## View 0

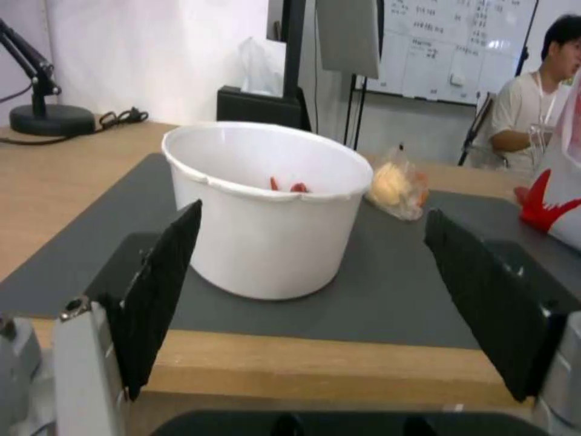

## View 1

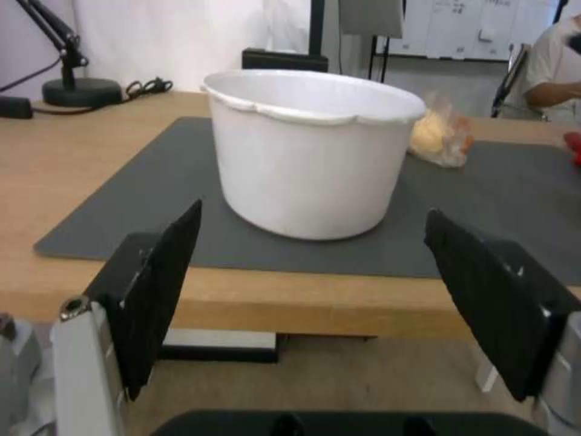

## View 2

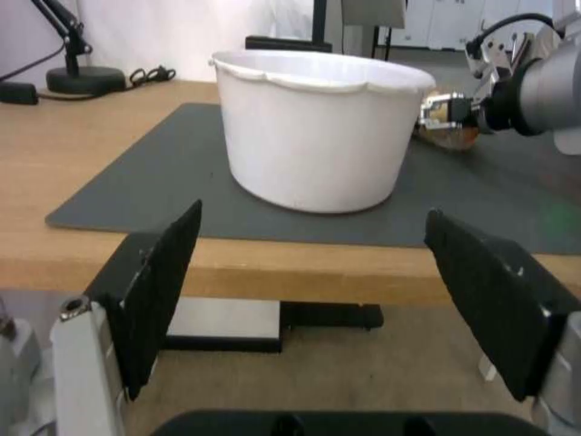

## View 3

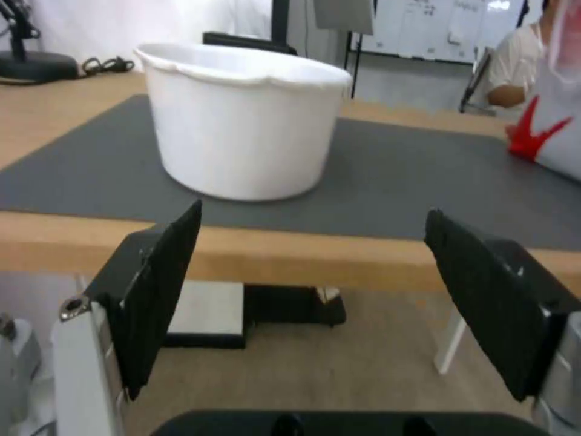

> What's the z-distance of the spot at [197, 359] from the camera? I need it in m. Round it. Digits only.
1.12
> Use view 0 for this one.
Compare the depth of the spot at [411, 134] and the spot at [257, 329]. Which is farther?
spot at [411, 134]
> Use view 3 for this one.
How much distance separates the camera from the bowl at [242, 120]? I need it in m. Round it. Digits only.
0.26
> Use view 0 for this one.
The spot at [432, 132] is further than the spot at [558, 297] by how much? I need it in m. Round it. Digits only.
3.04
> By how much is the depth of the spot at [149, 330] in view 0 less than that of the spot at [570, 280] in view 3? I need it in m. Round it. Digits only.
0.19
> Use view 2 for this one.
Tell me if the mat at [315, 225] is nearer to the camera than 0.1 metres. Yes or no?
No
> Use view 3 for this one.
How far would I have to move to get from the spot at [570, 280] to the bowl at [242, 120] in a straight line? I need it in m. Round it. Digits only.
0.33
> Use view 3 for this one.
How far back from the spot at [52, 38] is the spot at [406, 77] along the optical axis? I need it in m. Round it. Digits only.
2.24
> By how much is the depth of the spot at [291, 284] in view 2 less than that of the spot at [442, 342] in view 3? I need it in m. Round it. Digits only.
0.96
